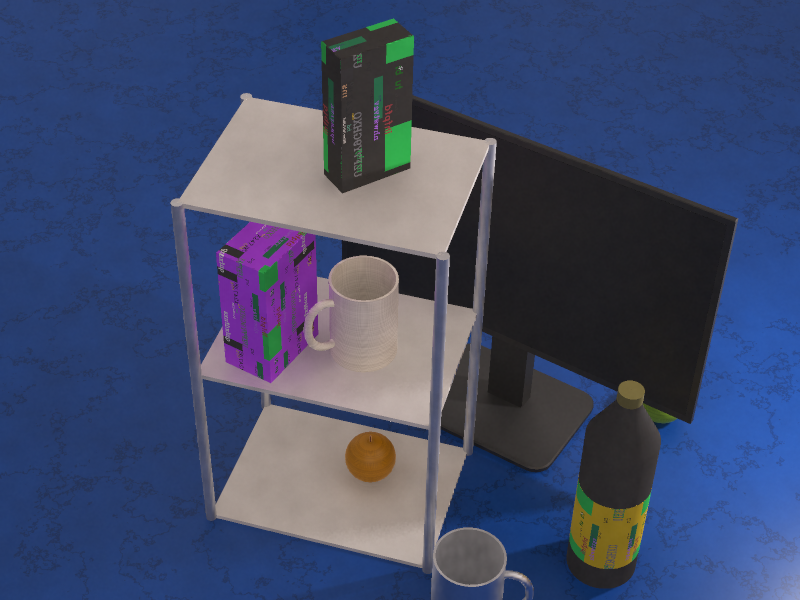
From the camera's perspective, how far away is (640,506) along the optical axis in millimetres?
1716

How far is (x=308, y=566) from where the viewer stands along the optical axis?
182.7cm

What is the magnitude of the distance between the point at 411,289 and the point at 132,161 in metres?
0.687

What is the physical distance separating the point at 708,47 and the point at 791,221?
52.2 centimetres

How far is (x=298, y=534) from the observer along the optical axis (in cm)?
185.7

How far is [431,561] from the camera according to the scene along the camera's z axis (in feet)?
5.928

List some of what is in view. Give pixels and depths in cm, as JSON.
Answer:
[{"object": "box", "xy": [266, 297], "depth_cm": 160.6}, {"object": "mug", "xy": [360, 321], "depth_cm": 165.8}]

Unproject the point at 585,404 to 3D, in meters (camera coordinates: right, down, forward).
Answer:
(0.260, 0.147, 2.031)

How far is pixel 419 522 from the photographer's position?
187.5 centimetres

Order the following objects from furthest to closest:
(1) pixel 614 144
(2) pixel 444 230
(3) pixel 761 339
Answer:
(1) pixel 614 144
(3) pixel 761 339
(2) pixel 444 230

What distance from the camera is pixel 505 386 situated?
2016 millimetres

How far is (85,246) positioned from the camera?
2280 millimetres

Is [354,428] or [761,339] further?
[761,339]

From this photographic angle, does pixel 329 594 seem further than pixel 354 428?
No

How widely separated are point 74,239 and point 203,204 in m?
0.820

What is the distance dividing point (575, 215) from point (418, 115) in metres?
0.233

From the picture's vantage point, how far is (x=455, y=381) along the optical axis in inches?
81.10

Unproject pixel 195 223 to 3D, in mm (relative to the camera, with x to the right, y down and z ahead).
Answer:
(-329, -123, 2327)
